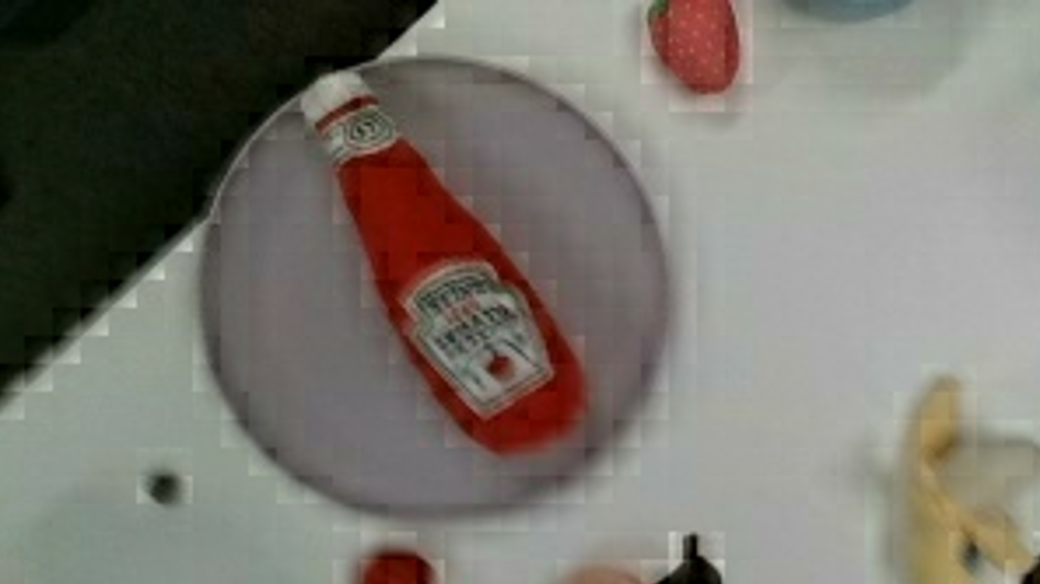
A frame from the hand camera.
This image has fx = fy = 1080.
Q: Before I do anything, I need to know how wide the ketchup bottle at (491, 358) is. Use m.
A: 0.064m
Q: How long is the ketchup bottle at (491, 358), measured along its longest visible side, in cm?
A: 22.6cm
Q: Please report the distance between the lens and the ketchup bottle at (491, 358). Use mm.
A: 554mm
